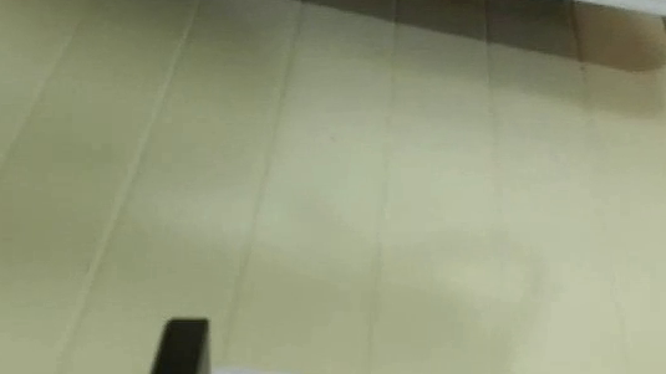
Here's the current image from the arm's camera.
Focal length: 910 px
The spot at pixel (381,209) has a depth from the camera of 637 millimeters.
The range from the camera to the spot at pixel (318,229) is 608 millimeters.
The Euclidean distance from the spot at pixel (381,209) to the spot at pixel (90,230) measures 200 millimeters.
